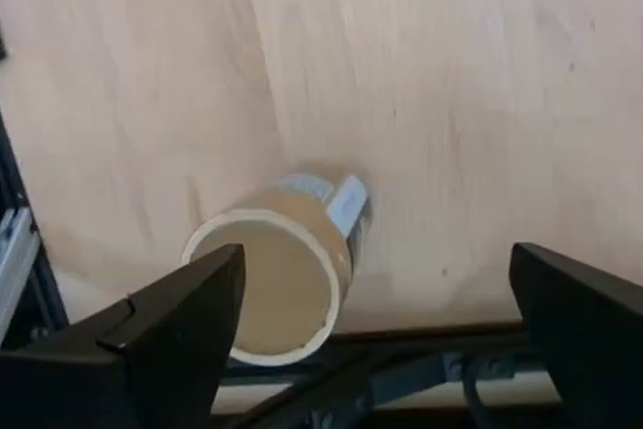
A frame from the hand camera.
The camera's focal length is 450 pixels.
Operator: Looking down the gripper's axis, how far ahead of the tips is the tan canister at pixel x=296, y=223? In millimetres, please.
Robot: Measured along the approach axis, the fingertips are short of the tan canister at pixel x=296, y=223 by 32 millimetres.
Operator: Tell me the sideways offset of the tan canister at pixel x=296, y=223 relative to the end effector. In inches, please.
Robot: The left/right displacement of the tan canister at pixel x=296, y=223 relative to the tool tip is 1 inch left.
